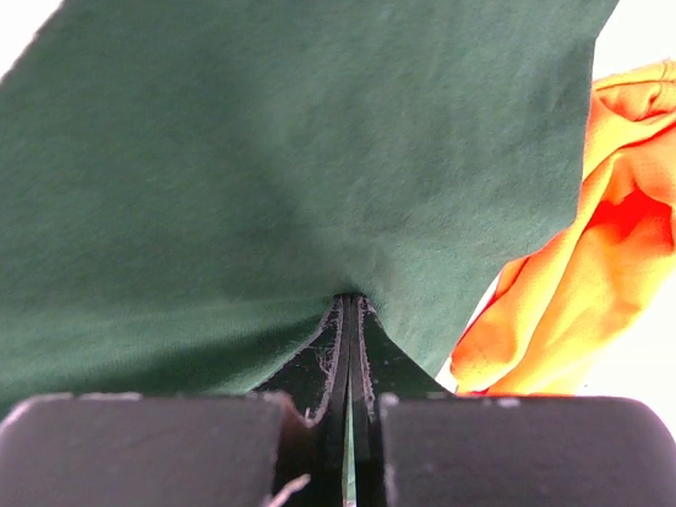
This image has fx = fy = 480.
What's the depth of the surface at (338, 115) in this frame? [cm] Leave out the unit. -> 10.6
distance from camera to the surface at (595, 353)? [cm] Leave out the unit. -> 21.2
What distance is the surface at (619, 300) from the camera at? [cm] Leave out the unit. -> 19.6
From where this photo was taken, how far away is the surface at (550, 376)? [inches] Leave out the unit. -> 8.8
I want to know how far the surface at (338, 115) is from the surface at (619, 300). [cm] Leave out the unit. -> 15.7
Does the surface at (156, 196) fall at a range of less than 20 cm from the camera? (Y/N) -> Y
